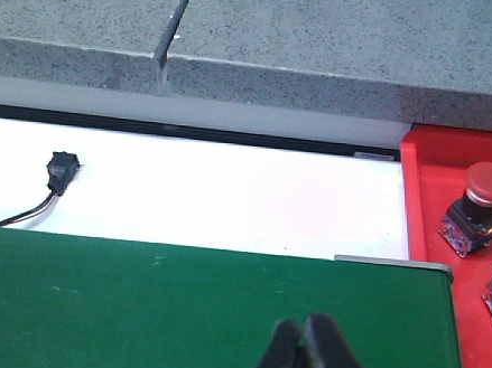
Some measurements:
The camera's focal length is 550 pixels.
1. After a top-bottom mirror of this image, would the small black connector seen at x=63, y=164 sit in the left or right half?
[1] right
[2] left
2
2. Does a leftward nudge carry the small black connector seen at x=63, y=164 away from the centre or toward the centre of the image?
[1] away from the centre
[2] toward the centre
1
